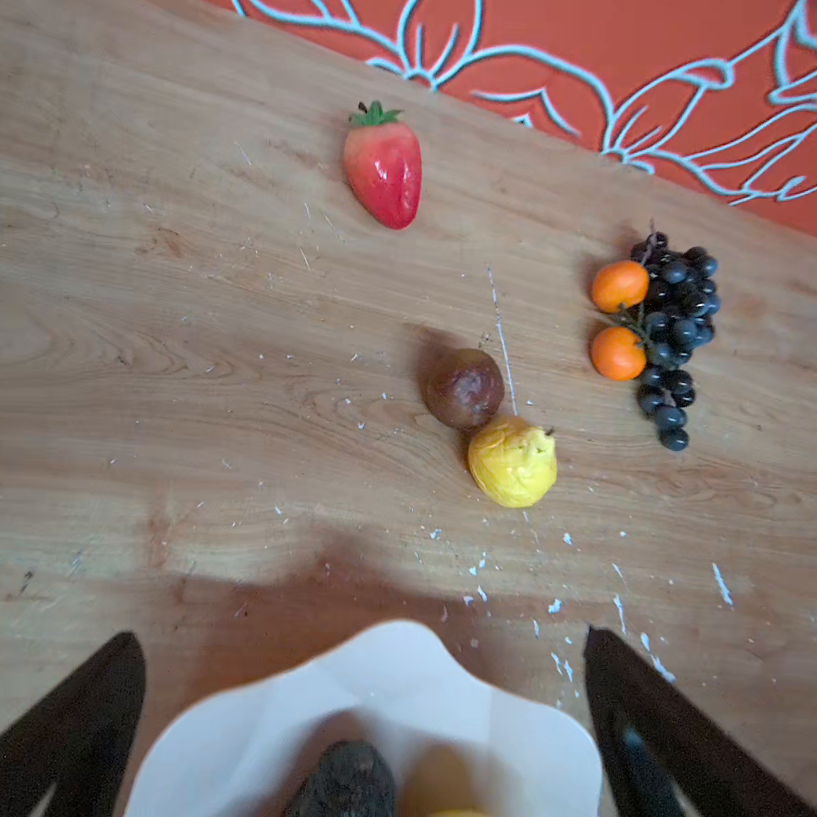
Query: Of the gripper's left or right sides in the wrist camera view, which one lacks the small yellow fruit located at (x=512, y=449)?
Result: Left.
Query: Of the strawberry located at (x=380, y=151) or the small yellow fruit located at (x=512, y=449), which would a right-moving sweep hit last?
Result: The small yellow fruit.
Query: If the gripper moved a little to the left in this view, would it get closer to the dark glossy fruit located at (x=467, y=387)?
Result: No.
